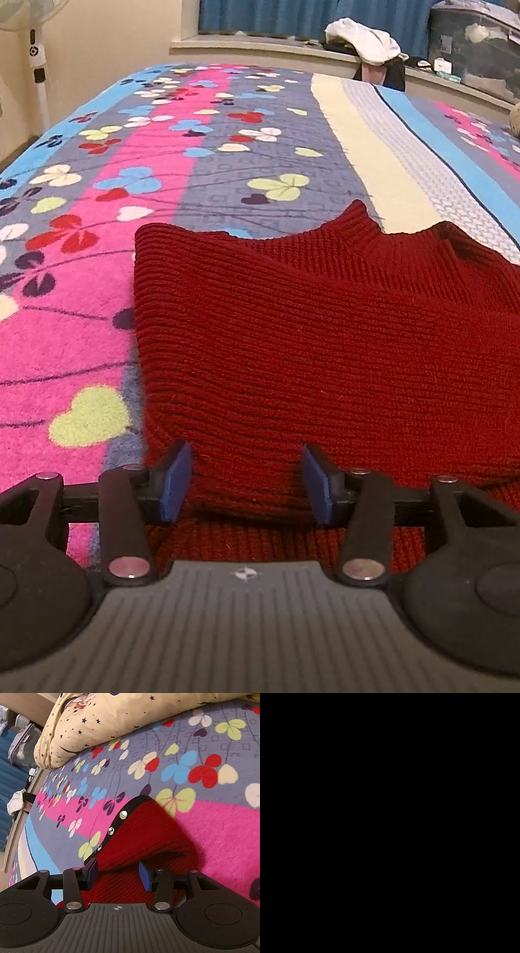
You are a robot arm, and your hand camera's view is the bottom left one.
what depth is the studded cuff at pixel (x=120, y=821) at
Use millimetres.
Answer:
222 millimetres.
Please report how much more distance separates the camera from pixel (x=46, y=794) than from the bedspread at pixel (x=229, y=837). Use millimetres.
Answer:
716 millimetres.
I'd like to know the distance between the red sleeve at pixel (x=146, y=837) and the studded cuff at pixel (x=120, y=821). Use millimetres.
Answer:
72 millimetres.
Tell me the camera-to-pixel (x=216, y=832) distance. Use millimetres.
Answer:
161 millimetres.
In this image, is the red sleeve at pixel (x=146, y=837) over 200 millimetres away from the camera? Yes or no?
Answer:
No.
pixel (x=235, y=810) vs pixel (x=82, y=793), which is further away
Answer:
Pixel (x=82, y=793).
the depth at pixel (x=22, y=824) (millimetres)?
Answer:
1430 millimetres.
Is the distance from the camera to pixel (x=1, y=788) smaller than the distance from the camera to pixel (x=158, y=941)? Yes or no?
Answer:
No.
